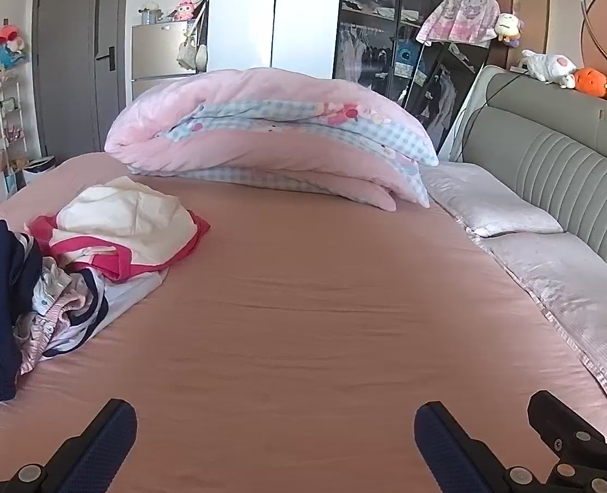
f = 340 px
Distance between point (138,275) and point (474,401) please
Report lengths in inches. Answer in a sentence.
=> Measured in 3D, the distance from point (138,275) to point (474,401) is 21.9 inches.
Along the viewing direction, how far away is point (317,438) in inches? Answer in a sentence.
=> From the look of it, point (317,438) is 12.6 inches from the camera.
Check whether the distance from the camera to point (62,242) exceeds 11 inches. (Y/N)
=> Y.
